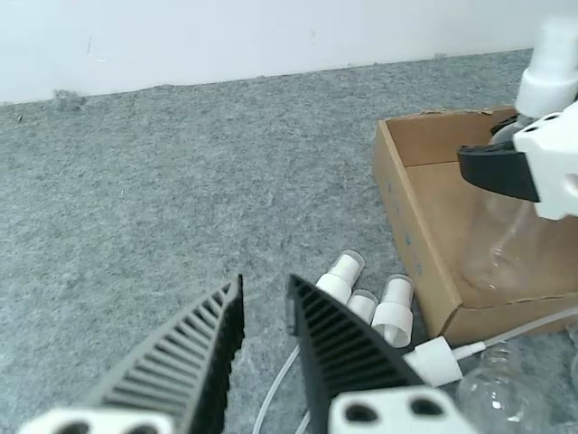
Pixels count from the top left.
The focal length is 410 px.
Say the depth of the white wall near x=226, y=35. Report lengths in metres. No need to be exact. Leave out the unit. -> 0.48
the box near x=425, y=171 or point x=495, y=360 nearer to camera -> point x=495, y=360
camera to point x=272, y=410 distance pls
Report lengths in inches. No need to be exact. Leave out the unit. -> 10
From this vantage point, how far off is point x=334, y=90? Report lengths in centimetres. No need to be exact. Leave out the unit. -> 46
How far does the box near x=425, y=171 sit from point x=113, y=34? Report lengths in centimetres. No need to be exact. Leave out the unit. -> 38
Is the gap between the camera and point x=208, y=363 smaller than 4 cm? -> nope
